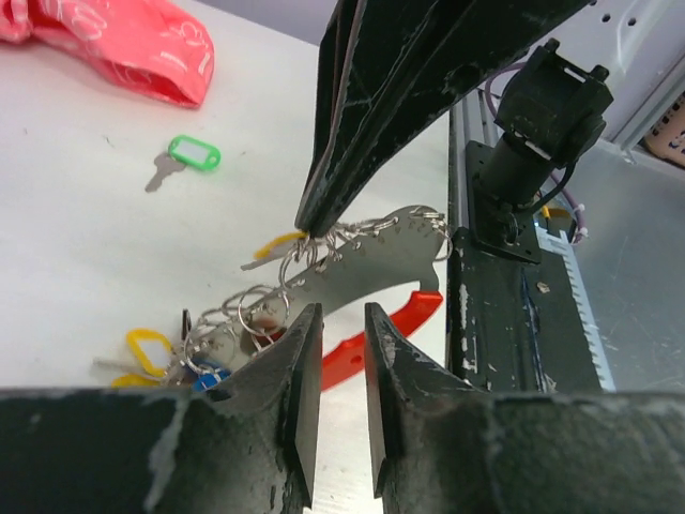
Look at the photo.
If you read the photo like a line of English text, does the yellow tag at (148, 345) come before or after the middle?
Before
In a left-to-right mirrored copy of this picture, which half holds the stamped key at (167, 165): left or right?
Right
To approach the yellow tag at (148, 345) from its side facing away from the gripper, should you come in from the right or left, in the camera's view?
Left
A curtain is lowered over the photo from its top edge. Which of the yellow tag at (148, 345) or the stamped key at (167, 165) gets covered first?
The stamped key
